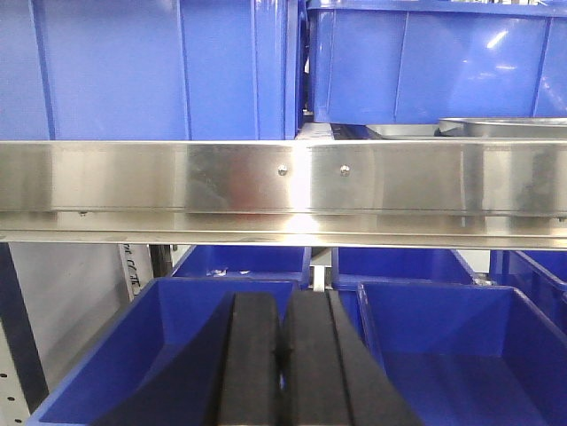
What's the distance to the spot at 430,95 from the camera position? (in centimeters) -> 61.3 centimeters
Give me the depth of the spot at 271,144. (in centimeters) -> 38.8 centimeters
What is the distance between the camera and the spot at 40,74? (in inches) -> 16.8 inches
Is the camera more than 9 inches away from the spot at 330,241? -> Yes
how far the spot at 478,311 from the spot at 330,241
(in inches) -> 25.3 inches
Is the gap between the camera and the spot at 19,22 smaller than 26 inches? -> Yes
